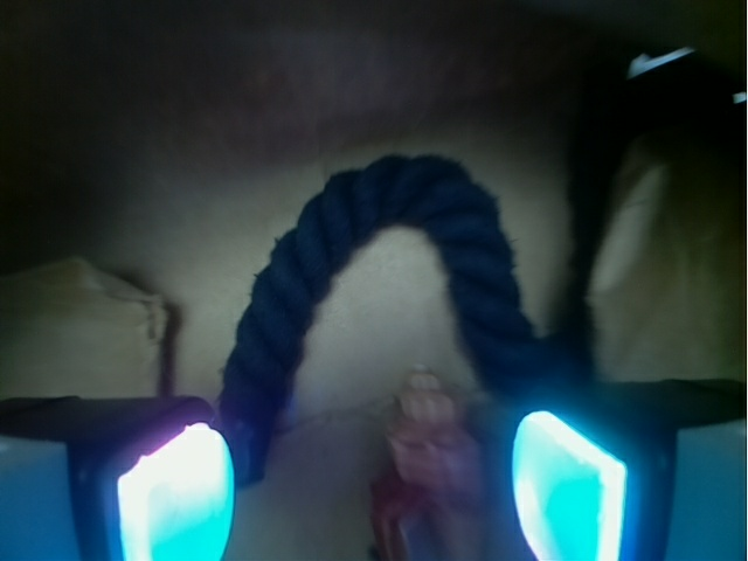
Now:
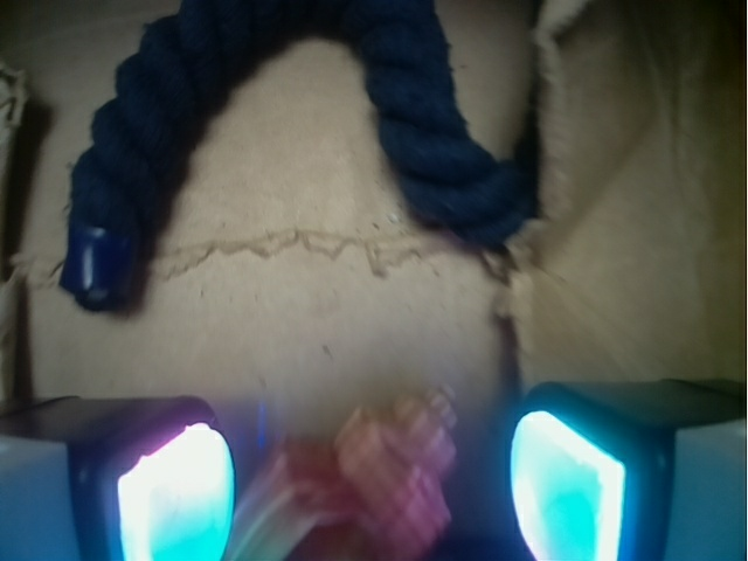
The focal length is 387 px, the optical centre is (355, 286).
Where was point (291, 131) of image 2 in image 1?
[383, 313]
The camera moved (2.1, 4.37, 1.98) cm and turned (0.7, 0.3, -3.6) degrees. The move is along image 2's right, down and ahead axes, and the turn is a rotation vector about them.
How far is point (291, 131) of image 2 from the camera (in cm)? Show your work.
In image 1: (383, 313)
Lens distortion: small
Without the rotation = (383, 313) rotated by (-0.7, -0.3, 3.6) degrees = (379, 319)
Parallax in y = 319 - 131 = 188 px
Pixels from centre = 319 - 286 = 33 px
Depth = (focal length * move down - pixels from centre * move ahead) / parallax = (387 * 4.37 - 33 * 1.98) / 188 = (1691.19 - 65.34) / 188 = 1625.85 / 188 = 8.6 cm
